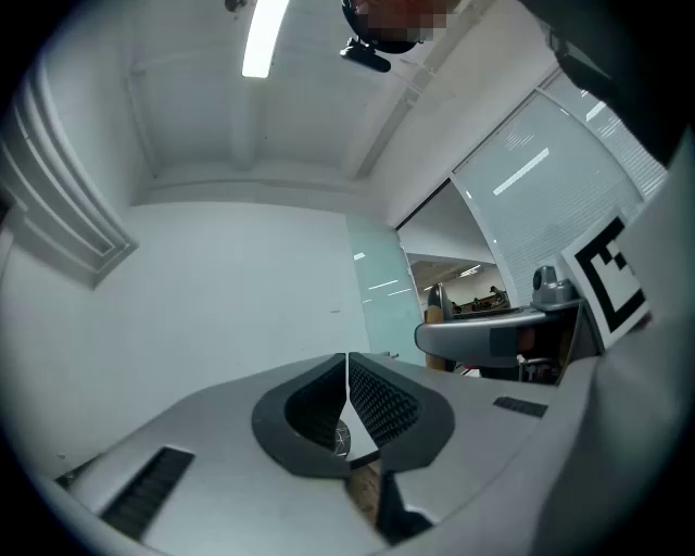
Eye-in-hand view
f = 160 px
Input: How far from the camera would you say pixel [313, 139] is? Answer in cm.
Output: Maybe 175.8 cm.
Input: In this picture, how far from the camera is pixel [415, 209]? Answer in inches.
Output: Estimated at 71.6 in.
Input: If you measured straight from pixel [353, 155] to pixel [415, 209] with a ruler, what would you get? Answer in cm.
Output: Straight line: 115.5 cm.
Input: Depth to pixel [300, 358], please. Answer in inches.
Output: I'd estimate 44.4 in.
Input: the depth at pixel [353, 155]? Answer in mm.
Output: Estimated at 1997 mm.
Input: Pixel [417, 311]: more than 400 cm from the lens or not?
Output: no
